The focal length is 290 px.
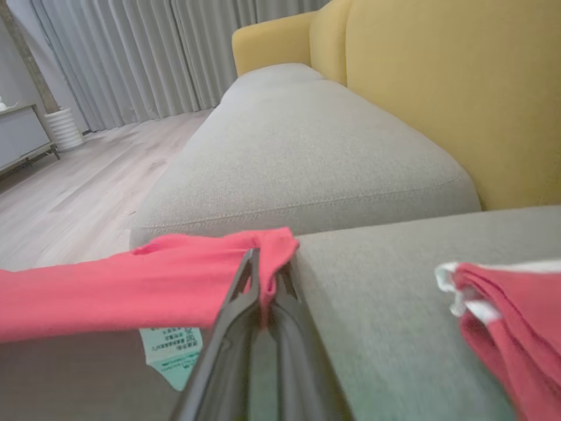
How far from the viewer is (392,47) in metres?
0.767

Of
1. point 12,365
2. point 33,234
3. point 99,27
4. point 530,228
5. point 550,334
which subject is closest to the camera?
point 550,334

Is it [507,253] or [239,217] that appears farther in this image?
[239,217]

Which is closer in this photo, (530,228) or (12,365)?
(12,365)

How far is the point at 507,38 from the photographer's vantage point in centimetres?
38.4

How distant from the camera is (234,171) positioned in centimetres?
49.1

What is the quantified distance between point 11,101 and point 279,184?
3293mm

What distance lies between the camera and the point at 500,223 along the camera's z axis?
0.900 feet

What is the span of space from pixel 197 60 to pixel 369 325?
3.672 meters

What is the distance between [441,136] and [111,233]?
1173 mm

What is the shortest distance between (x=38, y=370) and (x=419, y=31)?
779 millimetres

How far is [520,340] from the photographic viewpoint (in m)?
0.111

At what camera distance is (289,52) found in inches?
94.57

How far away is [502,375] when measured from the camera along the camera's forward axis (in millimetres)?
118

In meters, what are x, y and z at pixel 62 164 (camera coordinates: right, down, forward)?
(-1.865, -0.404, 2.356)

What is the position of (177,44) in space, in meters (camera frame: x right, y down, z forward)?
(-1.122, -1.804, 3.169)

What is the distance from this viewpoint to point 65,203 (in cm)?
153.8
